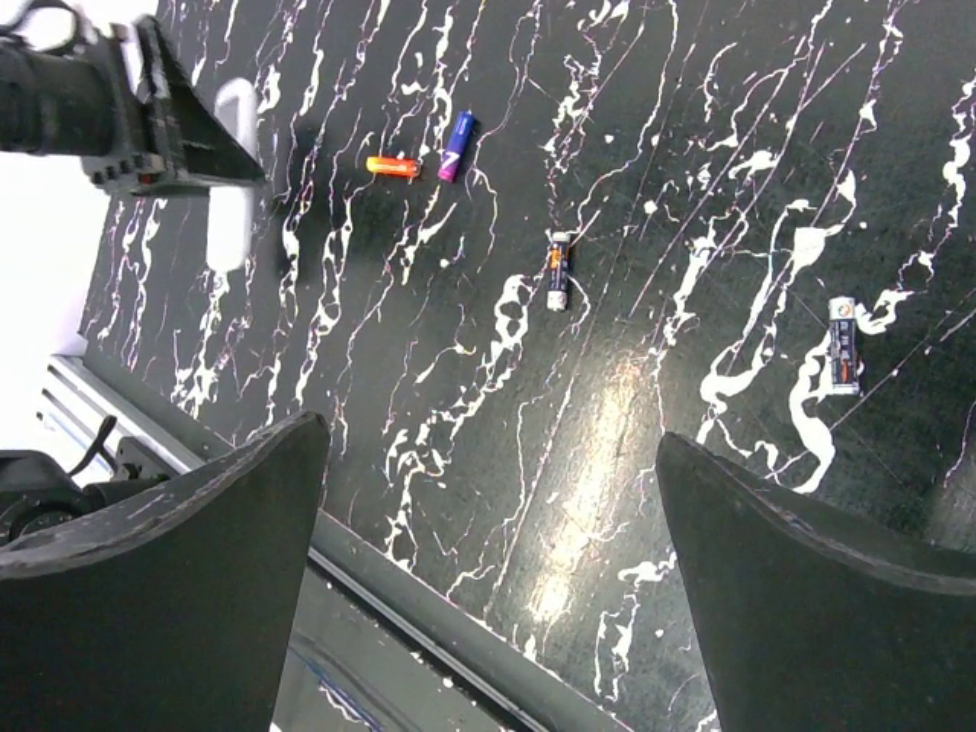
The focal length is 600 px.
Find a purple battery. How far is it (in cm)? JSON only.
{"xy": [465, 121], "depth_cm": 37.5}
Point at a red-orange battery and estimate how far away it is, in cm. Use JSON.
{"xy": [385, 166], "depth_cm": 40.9}
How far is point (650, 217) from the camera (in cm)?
31.5
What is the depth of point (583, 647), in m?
0.318
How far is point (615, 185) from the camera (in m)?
0.326
